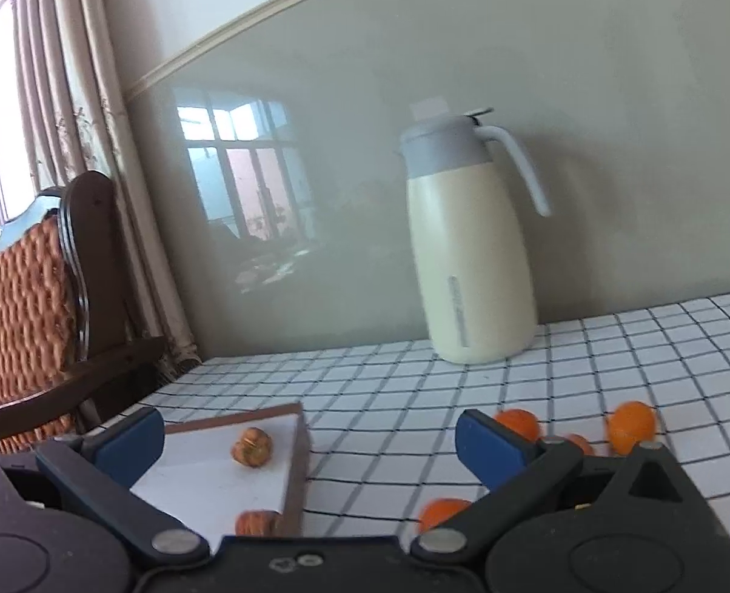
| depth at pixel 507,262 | 473mm |
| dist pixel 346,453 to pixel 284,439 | 57mm |
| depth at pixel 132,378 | 708mm |
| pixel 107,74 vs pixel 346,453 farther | Pixel 107,74 |
